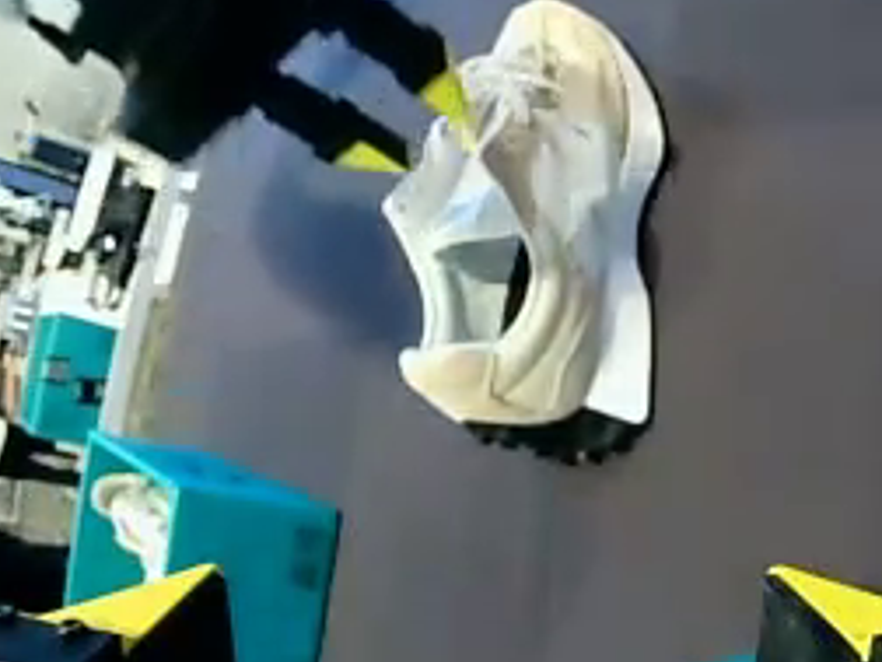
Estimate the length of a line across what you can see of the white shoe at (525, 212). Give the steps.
Actual size ~ 13.7 cm
Opposite edges: (386, 205), (638, 219)
Size in the image = sqrt((638 - 386)**2 + (219 - 205)**2) = 252 px
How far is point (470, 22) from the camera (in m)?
0.625
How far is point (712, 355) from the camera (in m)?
0.357
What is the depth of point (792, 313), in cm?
33.0
